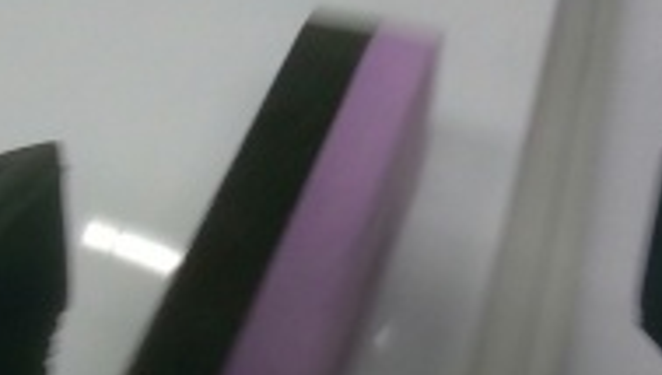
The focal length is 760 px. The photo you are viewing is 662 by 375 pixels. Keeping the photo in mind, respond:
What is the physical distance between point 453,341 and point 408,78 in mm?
62

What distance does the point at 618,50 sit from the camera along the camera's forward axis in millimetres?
235

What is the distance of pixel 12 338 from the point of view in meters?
0.076

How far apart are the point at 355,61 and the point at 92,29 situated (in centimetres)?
10.6

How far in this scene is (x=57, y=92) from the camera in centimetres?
21.7

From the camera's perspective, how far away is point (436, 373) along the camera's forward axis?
17.5 centimetres

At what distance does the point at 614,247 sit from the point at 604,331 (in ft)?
0.077

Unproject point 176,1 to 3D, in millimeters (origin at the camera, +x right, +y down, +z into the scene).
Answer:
(-49, -59, 238)

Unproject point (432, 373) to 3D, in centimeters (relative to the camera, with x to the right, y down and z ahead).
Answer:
(2.2, 4.2, 17.5)

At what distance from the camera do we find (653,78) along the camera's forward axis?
0.228 meters

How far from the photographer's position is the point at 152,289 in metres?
0.184

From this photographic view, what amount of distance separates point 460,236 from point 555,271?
0.077 ft

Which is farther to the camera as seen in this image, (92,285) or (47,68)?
(47,68)

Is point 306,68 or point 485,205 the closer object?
point 306,68

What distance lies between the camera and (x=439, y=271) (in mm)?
188

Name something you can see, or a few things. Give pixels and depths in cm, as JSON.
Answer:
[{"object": "eraser", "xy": [281, 292], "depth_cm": 13.0}]

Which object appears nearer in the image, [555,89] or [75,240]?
[75,240]

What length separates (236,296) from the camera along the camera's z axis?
0.130 meters
